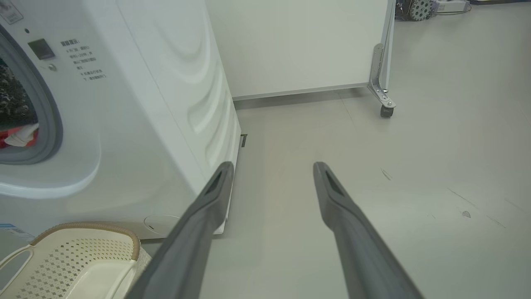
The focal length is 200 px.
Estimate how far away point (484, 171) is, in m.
0.52
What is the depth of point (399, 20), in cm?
177.5
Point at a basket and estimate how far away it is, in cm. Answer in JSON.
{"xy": [87, 261], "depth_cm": 48.0}
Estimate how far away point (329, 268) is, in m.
0.42
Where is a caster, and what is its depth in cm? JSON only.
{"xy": [386, 111], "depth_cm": 72.8}
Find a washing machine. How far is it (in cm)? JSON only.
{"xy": [113, 61], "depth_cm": 21.3}
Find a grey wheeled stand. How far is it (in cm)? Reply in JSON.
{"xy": [375, 87], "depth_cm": 81.3}
